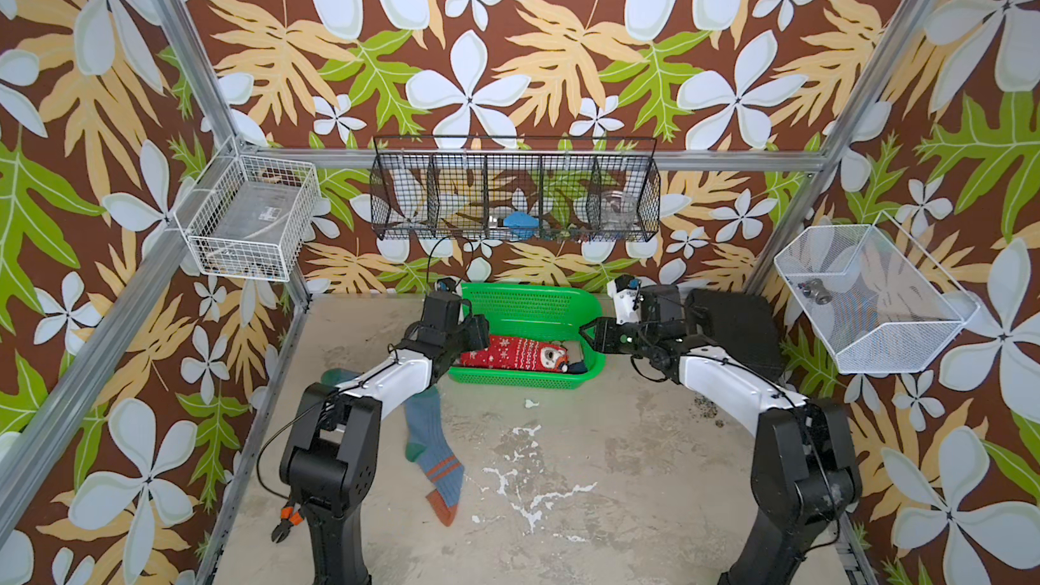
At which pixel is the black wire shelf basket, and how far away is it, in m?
(433, 187), 0.988 m
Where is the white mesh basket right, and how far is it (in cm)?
(876, 301), 83.1 cm
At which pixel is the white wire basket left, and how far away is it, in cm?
(246, 218), 86.2 cm
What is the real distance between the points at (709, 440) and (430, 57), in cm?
91.3
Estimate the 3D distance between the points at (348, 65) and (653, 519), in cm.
99.2
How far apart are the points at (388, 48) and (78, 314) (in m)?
0.621
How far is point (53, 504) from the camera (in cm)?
56.4
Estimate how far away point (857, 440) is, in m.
0.885
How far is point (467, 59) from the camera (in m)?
0.815
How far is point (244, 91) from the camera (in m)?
0.861
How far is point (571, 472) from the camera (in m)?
0.920
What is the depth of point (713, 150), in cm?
95.3
